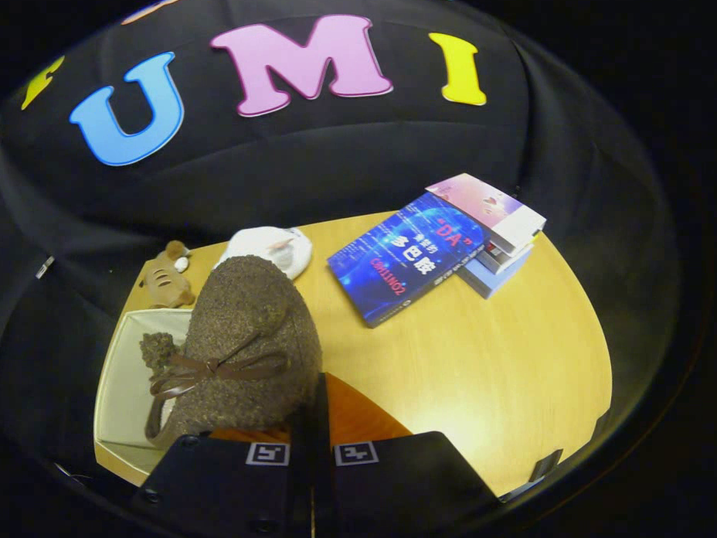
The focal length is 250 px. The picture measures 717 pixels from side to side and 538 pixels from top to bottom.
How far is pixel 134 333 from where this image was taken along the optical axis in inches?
10.77

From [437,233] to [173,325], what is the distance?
0.468m

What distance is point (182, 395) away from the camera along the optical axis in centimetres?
8.2

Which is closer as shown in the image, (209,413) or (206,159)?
(209,413)

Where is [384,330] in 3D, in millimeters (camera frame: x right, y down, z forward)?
(46, 118, 417)

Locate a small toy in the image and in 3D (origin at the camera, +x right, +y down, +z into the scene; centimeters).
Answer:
(167,278), at (-44.3, 2.3, 47.1)

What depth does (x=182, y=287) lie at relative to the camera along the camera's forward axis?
0.478m

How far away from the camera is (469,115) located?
54.4 cm

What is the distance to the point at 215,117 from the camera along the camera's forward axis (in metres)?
0.401

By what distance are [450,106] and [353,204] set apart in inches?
17.54

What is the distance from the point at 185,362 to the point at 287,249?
13.40 inches

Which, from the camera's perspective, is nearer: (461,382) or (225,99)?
(461,382)

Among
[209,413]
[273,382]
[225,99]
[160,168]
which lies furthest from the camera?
[160,168]

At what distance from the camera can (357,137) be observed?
0.544m

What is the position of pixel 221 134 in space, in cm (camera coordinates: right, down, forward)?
(-29.5, -36.5, 44.2)

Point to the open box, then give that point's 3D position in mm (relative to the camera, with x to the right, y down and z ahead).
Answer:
[124, 390], at (-342, 216, 213)

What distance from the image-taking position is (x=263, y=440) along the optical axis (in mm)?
69

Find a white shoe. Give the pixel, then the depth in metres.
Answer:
(273,247), 0.408 metres

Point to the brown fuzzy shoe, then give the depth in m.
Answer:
(244,344), 0.109 m

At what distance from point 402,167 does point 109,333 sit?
4.132 ft

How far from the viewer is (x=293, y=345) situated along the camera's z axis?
0.405ft

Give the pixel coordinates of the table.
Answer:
[507, 359]
